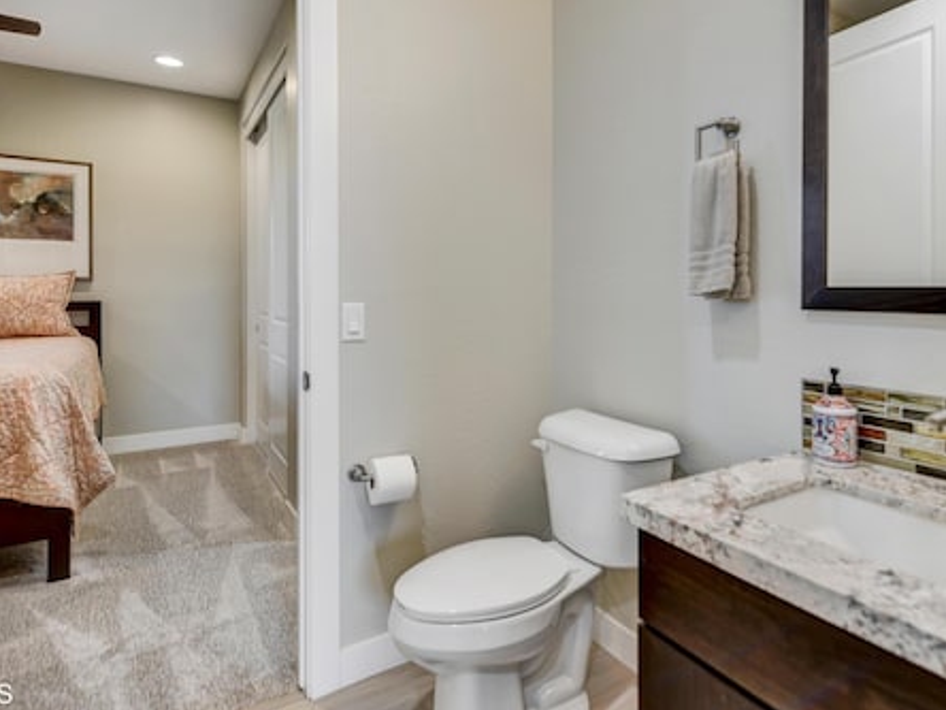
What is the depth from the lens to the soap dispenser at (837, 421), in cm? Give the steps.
Edge pixels: (835, 367), (835, 463)
Actual size parallel to the image plane: about 18.9 cm
Apparent size = 463 - 367 = 96 px
Focal length: about 560 px
Distance from the camera = focal length * actual size / apparent size = 560 * 18.9 / 96 = 110.2 cm
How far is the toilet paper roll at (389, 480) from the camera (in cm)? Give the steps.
Edge pixels: (392, 454), (392, 504)
Actual size parallel to the image plane: about 13.8 cm
Apparent size = 504 - 454 = 50 px
Distance from the camera = focal length * actual size / apparent size = 560 * 13.8 / 50 = 154.6 cm
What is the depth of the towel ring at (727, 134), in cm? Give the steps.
Edge pixels: (694, 143), (741, 128)
Actual size parallel to the image plane: about 12.4 cm
Apparent size = sqrt((741 - 694)^2 + (143 - 128)^2) = 49 px
Distance from the camera = focal length * actual size / apparent size = 560 * 12.4 / 49 = 141.7 cm
